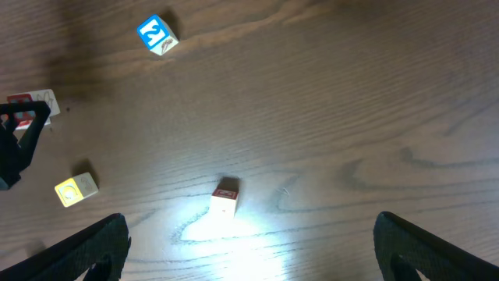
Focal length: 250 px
<question>For the block seen at (154, 32), give the up-or-down offset from the gripper's boresight in the wrist image.
A: up 0.063 m B: down 0.063 m</question>
<answer>A: up 0.063 m</answer>
<question>How far would my fingertips travel in a straight line to get to the cube seen at (224, 197)?
A: 0.102 m B: 0.207 m</question>
<answer>B: 0.207 m</answer>
<question>Give the horizontal offset in the image from the fingertips to the block seen at (154, 32).
A: left 0.105 m B: right 0.105 m</question>
<answer>A: left 0.105 m</answer>
<question>How far does the hand need to go straight ahead to be even with the block seen at (154, 32)?
A: 0.108 m B: 0.234 m</question>
<answer>B: 0.234 m</answer>
